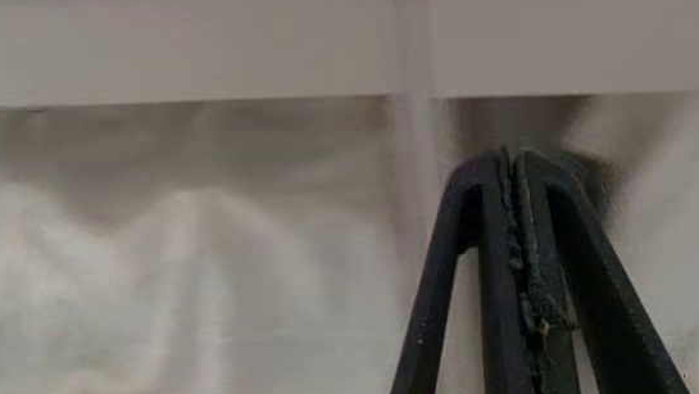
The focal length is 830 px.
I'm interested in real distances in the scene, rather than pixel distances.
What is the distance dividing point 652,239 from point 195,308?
435 millimetres

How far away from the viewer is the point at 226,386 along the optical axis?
0.825 meters

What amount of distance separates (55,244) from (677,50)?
614mm

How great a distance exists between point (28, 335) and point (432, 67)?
0.578 m

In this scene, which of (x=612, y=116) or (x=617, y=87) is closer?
(x=617, y=87)

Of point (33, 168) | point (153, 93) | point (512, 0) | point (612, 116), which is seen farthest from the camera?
point (33, 168)

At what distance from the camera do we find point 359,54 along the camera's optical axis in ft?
1.793

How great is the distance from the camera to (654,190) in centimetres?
68.6

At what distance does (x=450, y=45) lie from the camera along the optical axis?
52.8cm

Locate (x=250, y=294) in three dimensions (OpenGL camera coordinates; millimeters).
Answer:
(-92, -94, -813)

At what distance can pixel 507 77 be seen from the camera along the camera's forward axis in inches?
21.14

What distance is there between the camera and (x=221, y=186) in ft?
2.634

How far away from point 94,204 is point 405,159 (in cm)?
37.8

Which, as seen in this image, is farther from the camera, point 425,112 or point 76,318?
point 76,318

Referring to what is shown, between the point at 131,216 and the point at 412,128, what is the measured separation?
1.166 ft

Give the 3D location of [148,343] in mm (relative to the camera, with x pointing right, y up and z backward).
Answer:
(-197, -146, -853)

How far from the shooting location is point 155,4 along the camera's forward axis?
543 millimetres

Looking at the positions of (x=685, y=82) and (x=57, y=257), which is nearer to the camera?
(x=685, y=82)

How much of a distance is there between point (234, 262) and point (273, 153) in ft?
0.376

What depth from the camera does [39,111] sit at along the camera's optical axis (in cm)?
94.8

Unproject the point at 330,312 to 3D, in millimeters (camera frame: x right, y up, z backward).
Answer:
(-16, -113, -815)

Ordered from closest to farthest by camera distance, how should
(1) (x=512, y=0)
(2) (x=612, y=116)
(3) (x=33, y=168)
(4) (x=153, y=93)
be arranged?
1. (1) (x=512, y=0)
2. (4) (x=153, y=93)
3. (2) (x=612, y=116)
4. (3) (x=33, y=168)

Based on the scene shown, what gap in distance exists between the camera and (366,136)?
2.721ft
